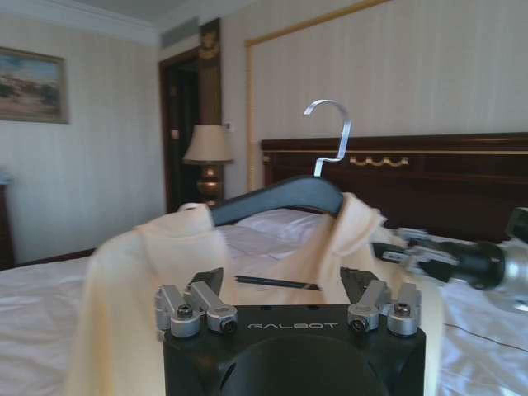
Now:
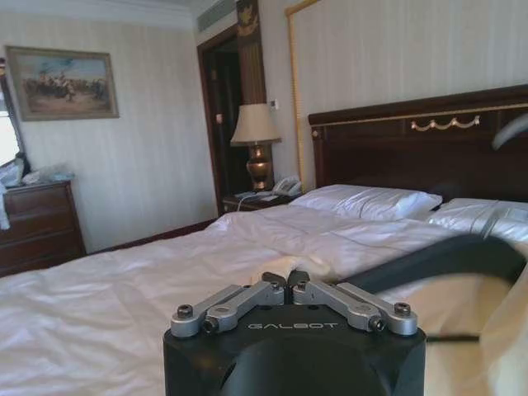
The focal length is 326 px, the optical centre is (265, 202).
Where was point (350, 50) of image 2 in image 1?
[301, 86]
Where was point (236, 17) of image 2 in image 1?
[199, 40]
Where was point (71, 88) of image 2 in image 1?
[17, 89]
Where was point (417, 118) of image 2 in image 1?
[356, 153]
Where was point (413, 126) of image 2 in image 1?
[352, 161]
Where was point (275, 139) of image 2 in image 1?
[227, 161]
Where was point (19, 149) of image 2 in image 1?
out of view
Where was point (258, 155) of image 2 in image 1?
[210, 174]
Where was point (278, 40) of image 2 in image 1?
[237, 68]
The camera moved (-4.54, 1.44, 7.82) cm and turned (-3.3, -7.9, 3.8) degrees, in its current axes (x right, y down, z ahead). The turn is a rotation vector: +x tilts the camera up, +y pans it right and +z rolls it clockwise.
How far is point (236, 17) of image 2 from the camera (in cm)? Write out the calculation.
Same point in image 1: (199, 40)
Lens distortion: small
Corrected for the turn = (199, 40) rotated by (3.3, 7.9, -3.8) degrees = (232, 23)
Shift in y = 23 - 17 = 6 px, too small to triangulate
Depth: about 302.2 cm
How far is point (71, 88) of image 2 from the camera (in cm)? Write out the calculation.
Same point in image 1: (17, 89)
Lens distortion: small
Corrected for the turn = (17, 89) rotated by (3.3, 7.9, -3.8) degrees = (71, 93)
Shift in y = 93 - 88 = 5 px, too small to triangulate
Depth: about 300.1 cm
